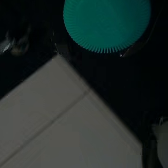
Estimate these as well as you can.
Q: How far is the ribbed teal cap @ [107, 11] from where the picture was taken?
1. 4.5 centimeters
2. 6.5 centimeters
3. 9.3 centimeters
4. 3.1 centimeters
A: 2. 6.5 centimeters
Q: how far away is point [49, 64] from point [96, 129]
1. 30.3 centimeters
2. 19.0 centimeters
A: 1. 30.3 centimeters
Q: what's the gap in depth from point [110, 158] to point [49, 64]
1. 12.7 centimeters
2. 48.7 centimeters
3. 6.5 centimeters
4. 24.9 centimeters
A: 1. 12.7 centimeters
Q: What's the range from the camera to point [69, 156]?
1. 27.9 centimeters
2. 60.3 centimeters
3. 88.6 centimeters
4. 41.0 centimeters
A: 2. 60.3 centimeters
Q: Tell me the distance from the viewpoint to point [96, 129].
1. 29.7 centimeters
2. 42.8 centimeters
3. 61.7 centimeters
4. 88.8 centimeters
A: 3. 61.7 centimeters
